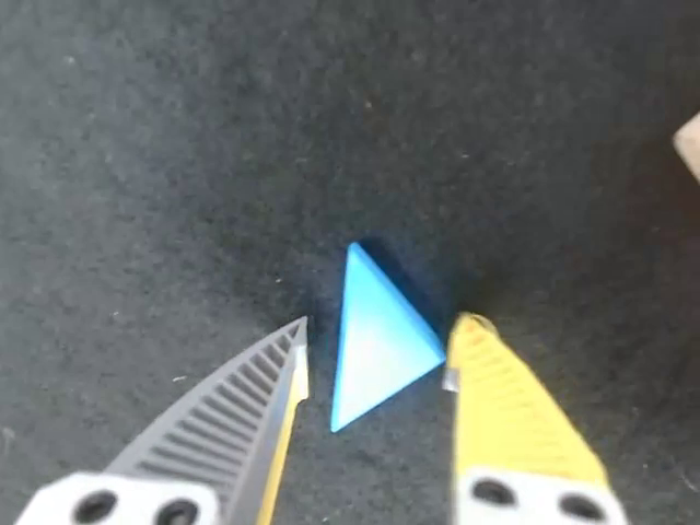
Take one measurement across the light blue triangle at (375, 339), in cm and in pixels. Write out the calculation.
Actual size ≈ 2.4 cm
Endpoints: (339, 336), (440, 346)
Size in pixels = √((440 − 339)² + (346 − 336)²) = 101 px
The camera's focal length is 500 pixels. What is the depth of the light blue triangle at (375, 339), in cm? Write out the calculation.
Distance from the camera = focal length × actual size / size in pixels = 500 × 2.4 / 101 = 11.9 cm
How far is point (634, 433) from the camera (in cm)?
12.6
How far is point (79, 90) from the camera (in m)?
0.10
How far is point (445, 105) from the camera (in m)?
0.10
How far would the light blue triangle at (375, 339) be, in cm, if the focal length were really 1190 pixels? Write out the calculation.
Distance from the camera = focal length × actual size / size in pixels = 1190 × 2.4 / 101 = 28.3 cm
